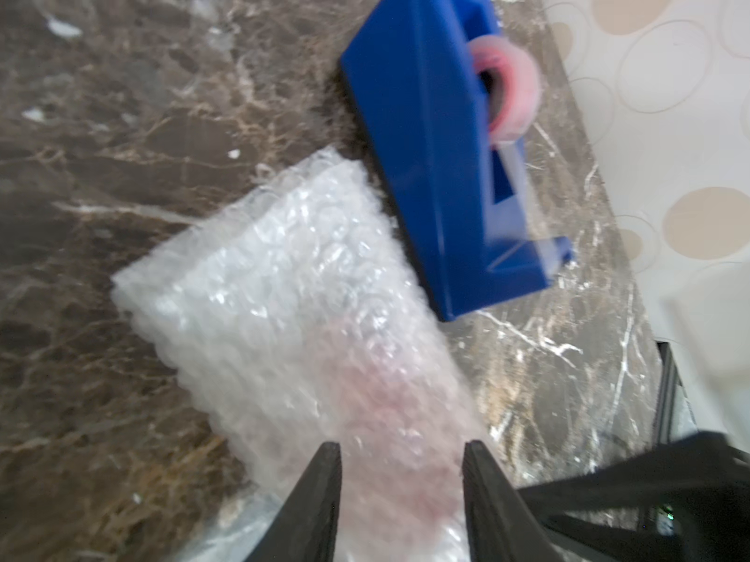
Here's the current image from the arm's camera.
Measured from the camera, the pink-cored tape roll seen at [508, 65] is 14 centimetres away.
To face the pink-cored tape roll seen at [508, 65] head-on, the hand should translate 5 centimetres to the right and 10 centimetres up.
